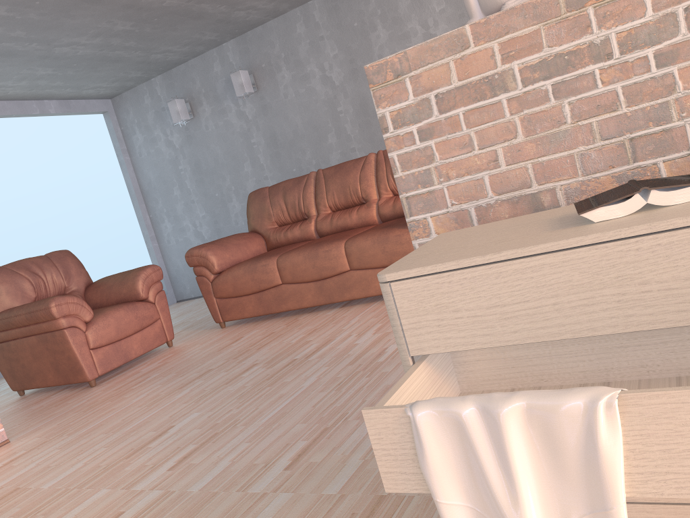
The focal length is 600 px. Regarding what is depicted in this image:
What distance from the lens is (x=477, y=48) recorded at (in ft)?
4.44

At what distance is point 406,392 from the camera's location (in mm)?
1026

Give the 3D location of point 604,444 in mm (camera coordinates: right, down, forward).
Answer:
(320, 229, 740)

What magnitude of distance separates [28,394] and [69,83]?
10.4ft

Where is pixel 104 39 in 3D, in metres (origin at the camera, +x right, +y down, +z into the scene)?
(-1.97, -1.80, 4.90)

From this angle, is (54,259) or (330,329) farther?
(54,259)

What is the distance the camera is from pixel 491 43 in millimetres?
1338

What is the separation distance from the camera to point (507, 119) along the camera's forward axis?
1360 mm

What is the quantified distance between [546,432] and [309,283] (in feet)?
10.9

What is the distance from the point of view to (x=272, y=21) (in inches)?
223

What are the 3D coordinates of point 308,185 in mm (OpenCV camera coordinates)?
(-291, -590, 4783)

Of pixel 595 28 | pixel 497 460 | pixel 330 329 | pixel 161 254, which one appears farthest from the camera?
pixel 161 254

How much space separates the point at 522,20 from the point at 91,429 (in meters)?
2.62

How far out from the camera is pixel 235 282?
4.33 m

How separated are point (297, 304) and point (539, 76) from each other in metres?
3.03

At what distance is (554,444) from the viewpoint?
781 mm

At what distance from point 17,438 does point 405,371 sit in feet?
9.16

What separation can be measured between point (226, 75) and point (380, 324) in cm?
380

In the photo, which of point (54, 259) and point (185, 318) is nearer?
point (54, 259)

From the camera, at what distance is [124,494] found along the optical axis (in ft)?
6.60

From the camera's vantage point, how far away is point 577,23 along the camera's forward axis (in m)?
1.25

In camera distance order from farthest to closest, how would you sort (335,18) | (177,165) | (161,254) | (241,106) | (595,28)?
(161,254) > (177,165) > (241,106) > (335,18) > (595,28)
